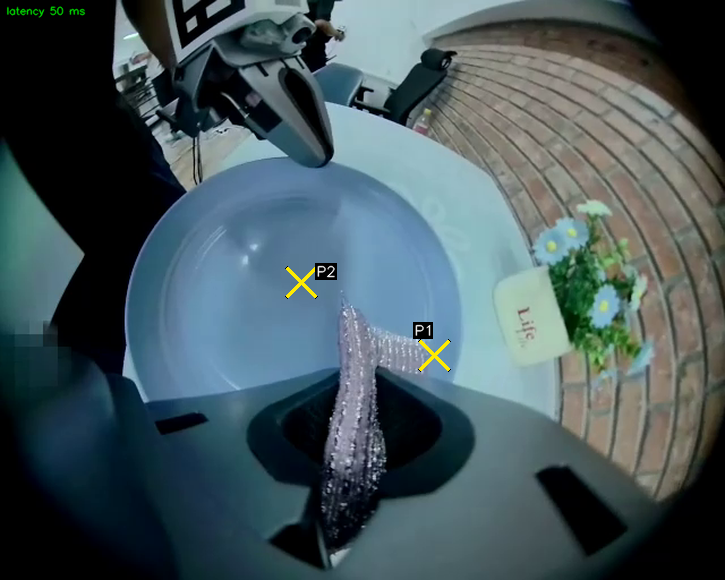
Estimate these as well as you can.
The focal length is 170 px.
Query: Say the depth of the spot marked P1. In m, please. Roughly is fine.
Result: 0.13
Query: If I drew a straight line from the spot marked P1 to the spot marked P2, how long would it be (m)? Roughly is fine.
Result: 0.12
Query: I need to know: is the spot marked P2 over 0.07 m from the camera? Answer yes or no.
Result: Yes.
